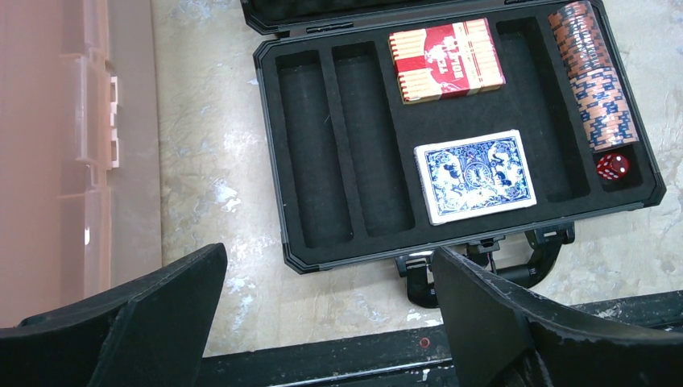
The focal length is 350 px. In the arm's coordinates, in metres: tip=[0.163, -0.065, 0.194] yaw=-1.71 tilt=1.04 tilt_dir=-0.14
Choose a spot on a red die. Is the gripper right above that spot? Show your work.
Red die: at (613, 164)
Spot straight below the gripper: (334, 258)
Gap right in the picture ≈ 0.249 m
Gap up in the picture ≈ 0.083 m
Picture right, in the arm's axes = (cos(yaw), sin(yaw)) = (cos(-1.71), sin(-1.71)) = (-0.139, -0.990)
Picture up, in the arm's axes = (-sin(yaw), cos(yaw)) = (0.990, -0.139)
Move = gap right * picture right + gap up * picture up = 0.249 * (-0.139, -0.990) + 0.083 * (0.990, -0.139) = (0.048, -0.258) m
Goal = tip + move = (0.163, -0.065) + (0.048, -0.258) = (0.211, -0.323) m
Distance to move = sqrt(0.048^2 + (-0.258)^2) = 0.262 m
Lined up (within 0.02 m)? 0.262 >= 0.02, so no
